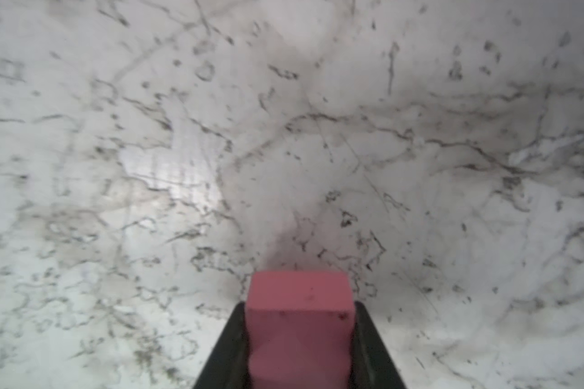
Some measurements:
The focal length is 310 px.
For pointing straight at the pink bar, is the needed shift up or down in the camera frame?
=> Up.
